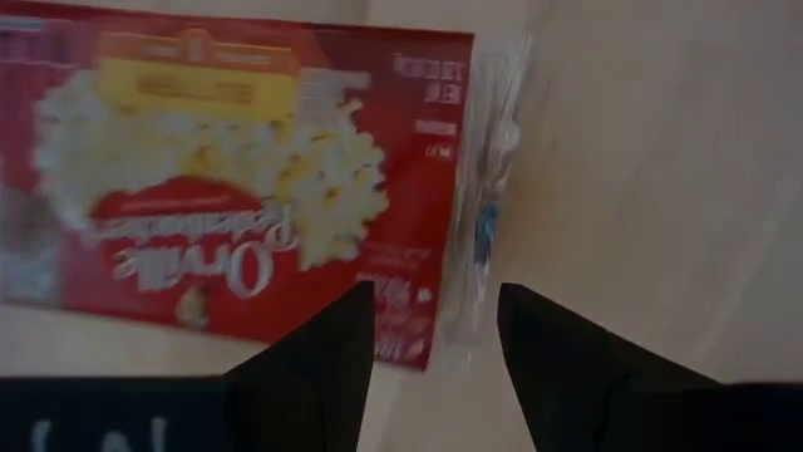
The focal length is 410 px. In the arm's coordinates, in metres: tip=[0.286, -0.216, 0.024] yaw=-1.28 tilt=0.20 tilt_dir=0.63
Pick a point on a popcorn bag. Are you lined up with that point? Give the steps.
Popcorn bag: at (230, 148)
Spot straight below the gripper: (441, 277)
Error right in the picture ≈ -0.068 m
Error up in the picture ≈ 0.041 m
Picture right, in the arm's axes = (cos(yaw), sin(yaw)) = (cos(-1.28), sin(-1.28)) = (0.287, -0.958)
Picture up, in the arm's axes = (-sin(yaw), cos(yaw)) = (0.958, 0.287)
Move = error right × picture right + error up × picture up = -0.068 × (0.287, -0.958) + 0.041 × (0.958, 0.287) = (0.020, 0.077) m
Goal = tip + move = (0.286, -0.216) + (0.020, 0.077) = (0.306, -0.139) m
Distance to move = √(0.020² + 0.077²) = 0.080 m
Lined up (within 0.02 m)? 0.080 ≥ 0.02, so no
